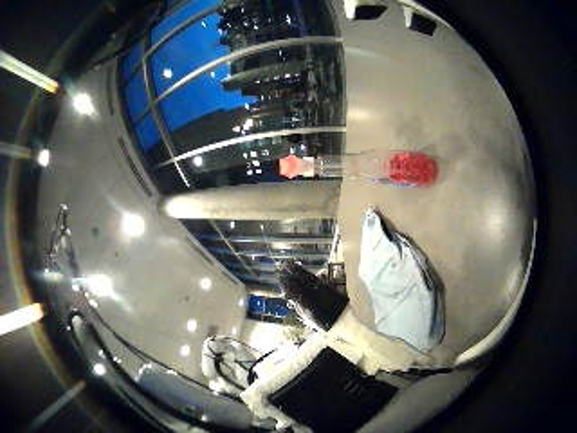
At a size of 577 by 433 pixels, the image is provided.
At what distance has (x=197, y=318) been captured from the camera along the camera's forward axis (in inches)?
124.22

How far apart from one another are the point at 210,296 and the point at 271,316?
349.3cm

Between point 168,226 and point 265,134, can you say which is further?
point 168,226

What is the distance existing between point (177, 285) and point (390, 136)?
15.454ft

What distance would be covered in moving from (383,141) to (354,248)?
523 millimetres

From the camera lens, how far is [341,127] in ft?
5.597

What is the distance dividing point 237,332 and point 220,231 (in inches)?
209.28

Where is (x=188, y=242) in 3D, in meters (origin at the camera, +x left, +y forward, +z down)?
(2.930, 3.456, 0.874)

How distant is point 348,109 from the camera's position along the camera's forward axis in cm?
56.9

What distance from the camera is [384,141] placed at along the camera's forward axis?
0.318m

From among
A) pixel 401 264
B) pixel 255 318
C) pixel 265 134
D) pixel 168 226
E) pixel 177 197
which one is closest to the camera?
pixel 401 264

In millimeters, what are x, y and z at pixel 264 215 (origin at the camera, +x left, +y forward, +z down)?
(359, 2105, 37)

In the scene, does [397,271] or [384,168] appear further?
[397,271]

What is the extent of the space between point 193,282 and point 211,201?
3.149 metres

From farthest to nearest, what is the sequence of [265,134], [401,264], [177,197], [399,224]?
[177,197]
[265,134]
[399,224]
[401,264]

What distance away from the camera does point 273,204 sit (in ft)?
6.459

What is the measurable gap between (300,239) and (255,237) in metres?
1.304

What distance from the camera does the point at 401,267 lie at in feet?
0.748

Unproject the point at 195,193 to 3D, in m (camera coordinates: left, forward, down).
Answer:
(1.693, 2.224, -0.356)

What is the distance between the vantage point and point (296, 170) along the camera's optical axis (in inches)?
7.98

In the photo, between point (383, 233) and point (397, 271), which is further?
point (383, 233)

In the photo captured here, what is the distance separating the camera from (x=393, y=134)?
0.266 meters

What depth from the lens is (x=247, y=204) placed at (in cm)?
201.8
